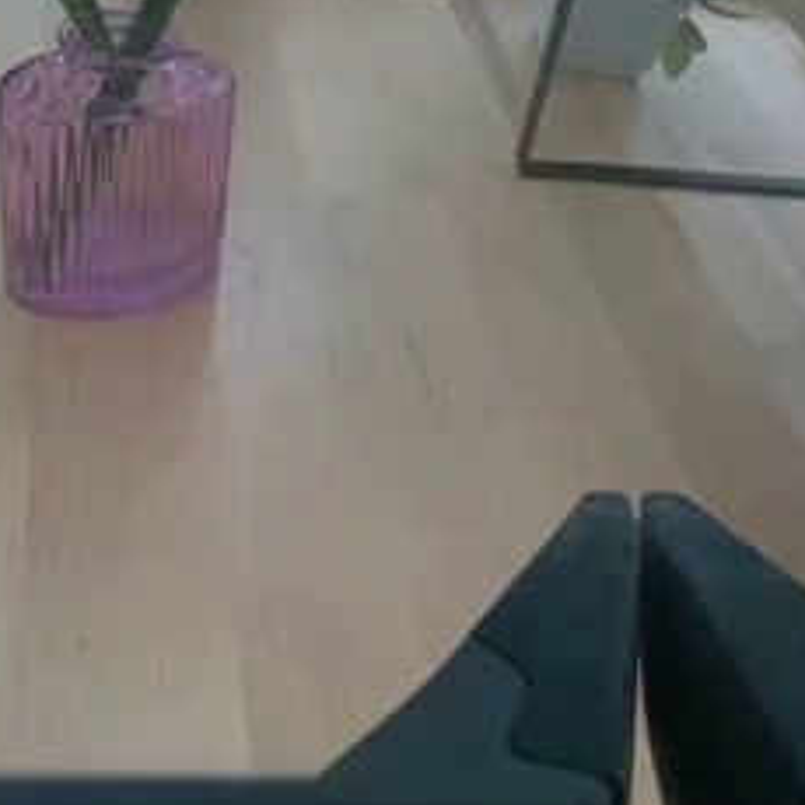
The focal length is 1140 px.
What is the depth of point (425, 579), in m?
0.29
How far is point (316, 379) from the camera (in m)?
0.34
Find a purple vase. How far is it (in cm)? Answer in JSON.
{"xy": [113, 124], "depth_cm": 29.8}
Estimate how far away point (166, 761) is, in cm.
24.0
